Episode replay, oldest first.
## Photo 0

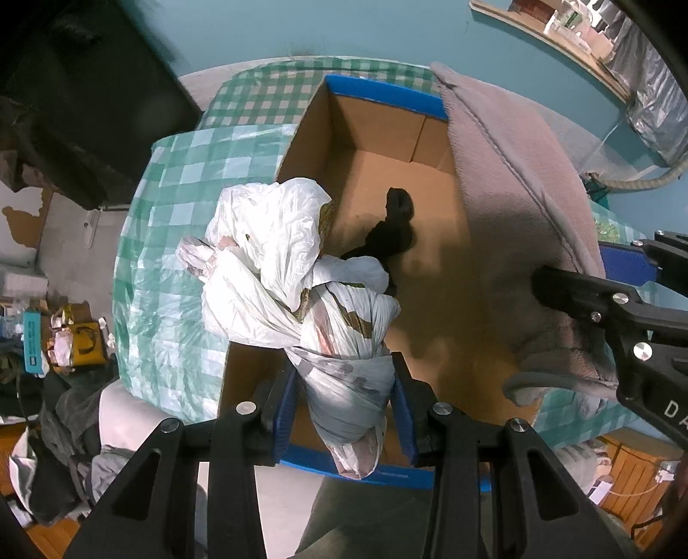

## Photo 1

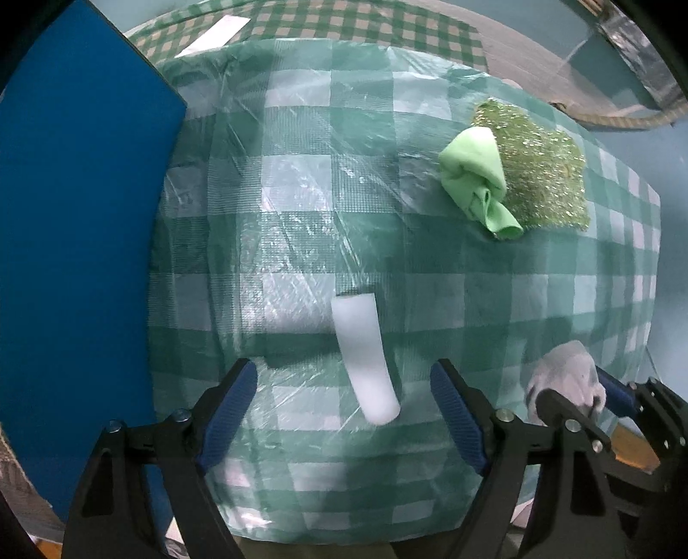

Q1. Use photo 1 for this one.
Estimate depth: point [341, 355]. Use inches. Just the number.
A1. 5.2

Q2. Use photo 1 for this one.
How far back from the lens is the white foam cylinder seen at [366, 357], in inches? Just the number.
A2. 4.8

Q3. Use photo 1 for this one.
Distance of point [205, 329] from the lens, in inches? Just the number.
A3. 4.9

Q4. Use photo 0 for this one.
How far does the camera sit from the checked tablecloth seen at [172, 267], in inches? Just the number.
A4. 10.9

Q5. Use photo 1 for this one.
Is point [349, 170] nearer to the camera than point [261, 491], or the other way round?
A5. point [349, 170]

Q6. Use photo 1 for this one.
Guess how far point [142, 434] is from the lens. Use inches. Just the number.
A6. 2.3

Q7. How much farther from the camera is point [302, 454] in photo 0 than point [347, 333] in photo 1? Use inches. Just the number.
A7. 1.5

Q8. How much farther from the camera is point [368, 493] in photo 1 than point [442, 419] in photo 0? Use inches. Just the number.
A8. 3.0

